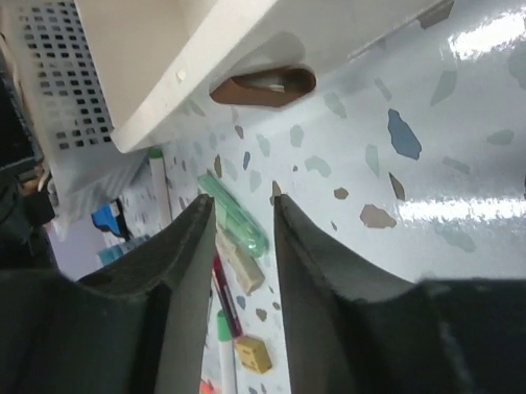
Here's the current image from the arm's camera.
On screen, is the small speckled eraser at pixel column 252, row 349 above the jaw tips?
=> No.
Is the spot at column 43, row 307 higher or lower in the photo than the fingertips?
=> The spot at column 43, row 307 is lower in the photo.
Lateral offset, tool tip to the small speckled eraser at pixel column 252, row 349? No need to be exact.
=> Roughly 5 millimeters right.
